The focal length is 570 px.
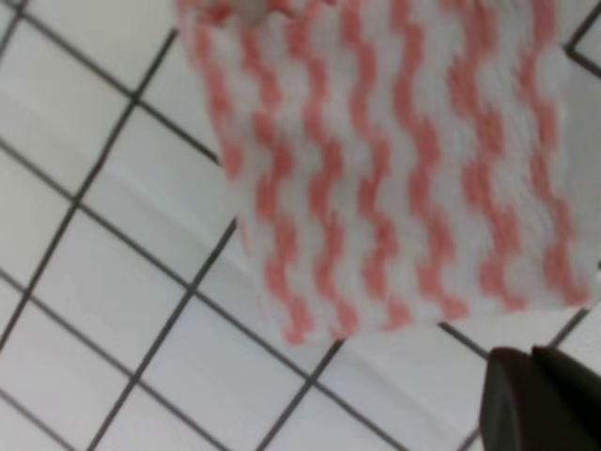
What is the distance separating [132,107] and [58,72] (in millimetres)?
28

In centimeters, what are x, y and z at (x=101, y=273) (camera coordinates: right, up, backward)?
(-6.8, -1.1, -20.6)

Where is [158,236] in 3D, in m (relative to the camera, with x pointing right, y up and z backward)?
(-0.046, 0.002, -0.198)

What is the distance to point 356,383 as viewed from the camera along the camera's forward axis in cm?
19.4

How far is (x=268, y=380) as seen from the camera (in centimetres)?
20.2

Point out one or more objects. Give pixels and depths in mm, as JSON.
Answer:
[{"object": "towel", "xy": [394, 160], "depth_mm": 180}]

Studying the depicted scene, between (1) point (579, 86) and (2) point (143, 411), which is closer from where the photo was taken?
(1) point (579, 86)

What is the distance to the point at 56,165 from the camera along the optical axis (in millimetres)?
203

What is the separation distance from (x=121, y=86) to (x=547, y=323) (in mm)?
158

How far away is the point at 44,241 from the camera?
0.696 ft

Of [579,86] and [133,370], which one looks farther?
[133,370]

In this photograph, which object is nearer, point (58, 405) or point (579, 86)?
point (579, 86)

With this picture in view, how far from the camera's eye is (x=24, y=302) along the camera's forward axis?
223mm

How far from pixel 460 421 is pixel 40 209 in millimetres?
164

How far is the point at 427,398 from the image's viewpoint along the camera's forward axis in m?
0.188

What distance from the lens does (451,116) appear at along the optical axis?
17.4 cm

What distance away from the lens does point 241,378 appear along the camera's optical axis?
0.666 feet

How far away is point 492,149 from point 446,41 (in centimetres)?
3.5
